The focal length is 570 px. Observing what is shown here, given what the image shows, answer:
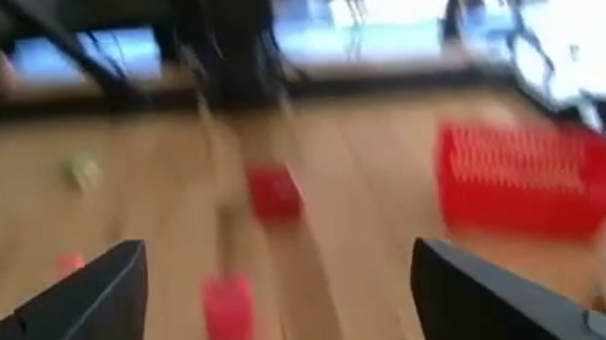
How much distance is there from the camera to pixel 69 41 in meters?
0.69

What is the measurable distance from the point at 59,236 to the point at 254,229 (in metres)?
0.18

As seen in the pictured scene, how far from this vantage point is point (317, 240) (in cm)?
51.1

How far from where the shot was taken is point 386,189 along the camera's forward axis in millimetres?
584

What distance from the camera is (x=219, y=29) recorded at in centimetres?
70.2

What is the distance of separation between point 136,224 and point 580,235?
1.267 feet

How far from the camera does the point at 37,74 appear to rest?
0.77 metres

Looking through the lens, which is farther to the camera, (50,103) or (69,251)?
(50,103)

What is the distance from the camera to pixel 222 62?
2.373 ft

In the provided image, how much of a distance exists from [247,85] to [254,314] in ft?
1.25

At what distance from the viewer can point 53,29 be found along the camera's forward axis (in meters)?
0.68

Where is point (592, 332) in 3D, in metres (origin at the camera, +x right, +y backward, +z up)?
(0.035, -0.073, -0.020)

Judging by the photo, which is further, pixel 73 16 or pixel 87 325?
pixel 73 16

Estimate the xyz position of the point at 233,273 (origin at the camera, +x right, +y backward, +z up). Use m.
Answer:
(-0.058, -0.468, -0.085)

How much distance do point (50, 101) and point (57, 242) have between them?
290 mm

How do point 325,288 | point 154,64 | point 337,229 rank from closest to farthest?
point 325,288 → point 337,229 → point 154,64

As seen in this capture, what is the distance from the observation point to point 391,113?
733mm

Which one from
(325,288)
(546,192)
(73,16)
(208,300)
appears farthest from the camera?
(73,16)

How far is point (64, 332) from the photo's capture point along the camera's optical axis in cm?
6.6

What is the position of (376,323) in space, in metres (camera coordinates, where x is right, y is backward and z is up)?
(0.052, -0.427, -0.112)

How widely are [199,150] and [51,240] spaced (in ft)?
0.67

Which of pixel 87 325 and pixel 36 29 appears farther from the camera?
pixel 36 29

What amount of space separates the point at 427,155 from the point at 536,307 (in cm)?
57.1
